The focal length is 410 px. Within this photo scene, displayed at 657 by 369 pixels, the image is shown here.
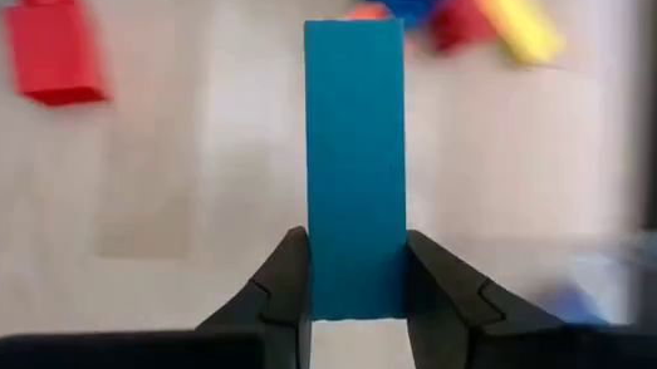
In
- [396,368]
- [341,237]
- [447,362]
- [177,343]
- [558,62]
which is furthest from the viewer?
[558,62]

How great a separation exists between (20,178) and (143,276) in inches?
3.06

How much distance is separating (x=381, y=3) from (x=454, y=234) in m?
0.145

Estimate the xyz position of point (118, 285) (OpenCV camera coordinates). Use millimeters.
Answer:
(-109, 53, 208)

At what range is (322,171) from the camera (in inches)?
3.71

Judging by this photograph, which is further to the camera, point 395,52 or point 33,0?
point 33,0

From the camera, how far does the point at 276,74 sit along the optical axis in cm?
23.1

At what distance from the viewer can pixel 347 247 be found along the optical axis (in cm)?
9.4

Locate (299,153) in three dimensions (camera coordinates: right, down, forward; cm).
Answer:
(-1.7, -1.8, 23.4)

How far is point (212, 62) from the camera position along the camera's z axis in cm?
22.2

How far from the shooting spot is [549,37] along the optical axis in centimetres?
27.9

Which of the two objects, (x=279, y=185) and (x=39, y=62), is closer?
(x=39, y=62)

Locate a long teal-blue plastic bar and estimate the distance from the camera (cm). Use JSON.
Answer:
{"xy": [352, 166], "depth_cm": 9.4}

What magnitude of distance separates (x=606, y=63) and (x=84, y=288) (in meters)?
0.361

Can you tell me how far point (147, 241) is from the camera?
0.697 ft

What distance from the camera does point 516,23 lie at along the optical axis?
256 millimetres

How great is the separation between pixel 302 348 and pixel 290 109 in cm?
17.5

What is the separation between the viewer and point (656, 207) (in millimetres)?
282
